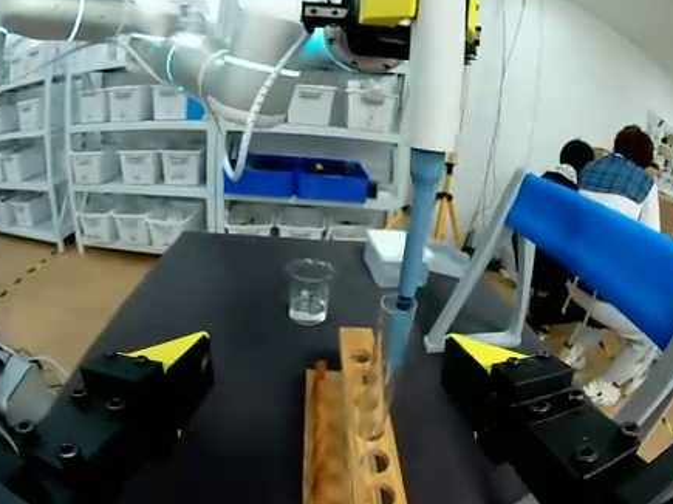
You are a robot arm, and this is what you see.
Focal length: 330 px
Measured from the camera, the pipette seen at [433, 34] is 4.5in away.
Pixel [248, 357] has a depth from the camera of 15.8in.
In terms of distance to the camera, between pixel [254, 34] and pixel [433, 381] the larger belongs to pixel [433, 381].
Weighing pixel [277, 486] against pixel [112, 62] for camera distance, the nearer is pixel [277, 486].
